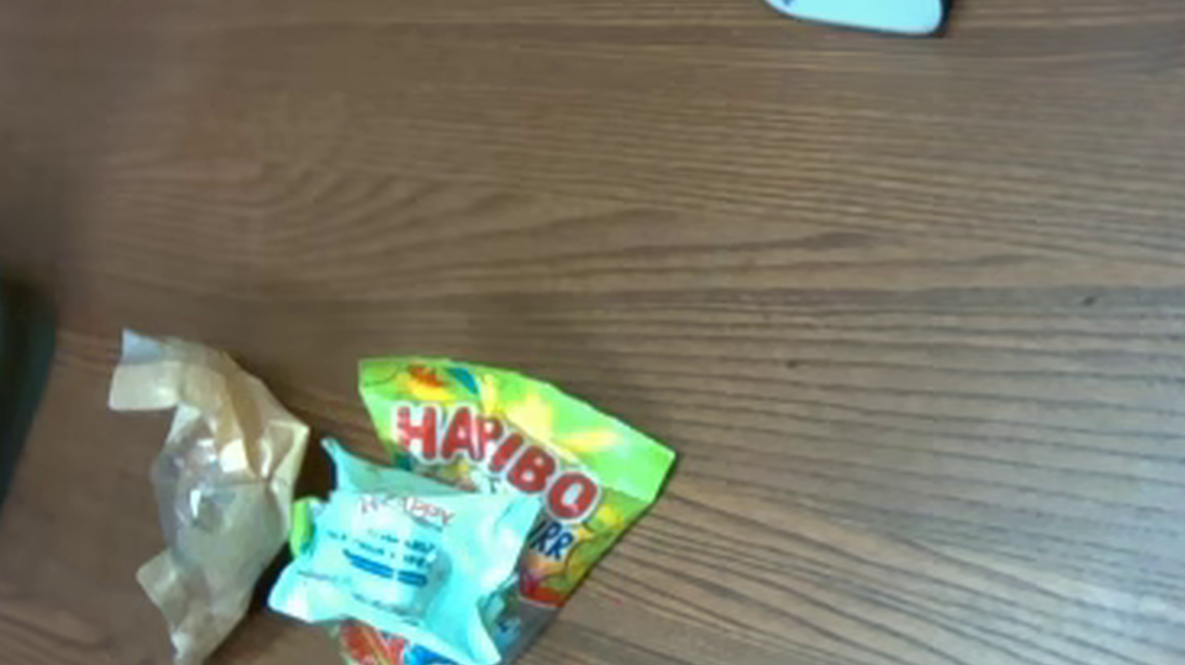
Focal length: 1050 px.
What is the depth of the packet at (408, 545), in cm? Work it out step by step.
Physical size ≈ 6.2 cm
Opposite edges: (385, 627), (428, 479)
Size in the image = √((428 - 385)² + (627 - 479)²) = 154 px
Depth = focal length · physical size / size in the image = 1050 · 6.2 / 154 = 42.3 cm
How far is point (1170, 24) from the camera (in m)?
0.410
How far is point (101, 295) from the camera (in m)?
0.652
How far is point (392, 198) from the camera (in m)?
0.564
